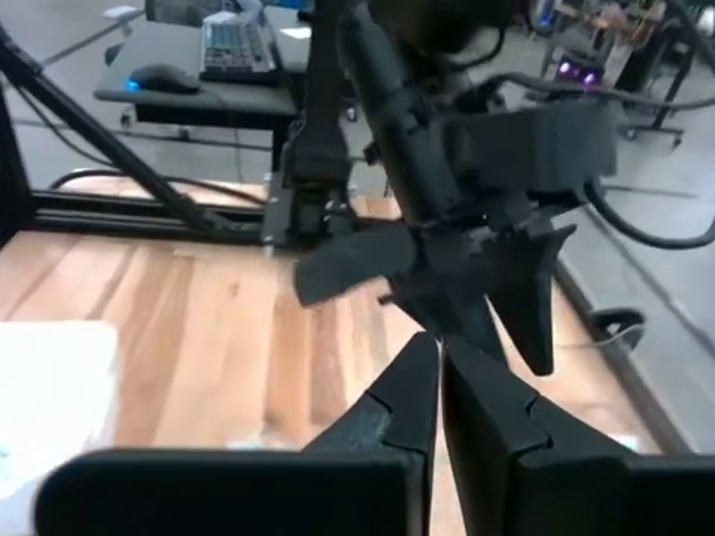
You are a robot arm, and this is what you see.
> What's the depth of the surface at 355,261 in this frame? Tell me briefly.
Estimated at 19.1 cm.
> is the surface at 498,134 closer than 50 cm to the camera
yes
> Which is the closer of the two, the surface at 87,295 or the surface at 595,64? Tell me briefly.
That's the surface at 87,295.
> For this image, determine the depth of the surface at 641,70. Tell me briefly.
Approximately 441.5 cm.
> Can you tell if the surface at 78,297 is more than 30 cm away from the camera?
yes
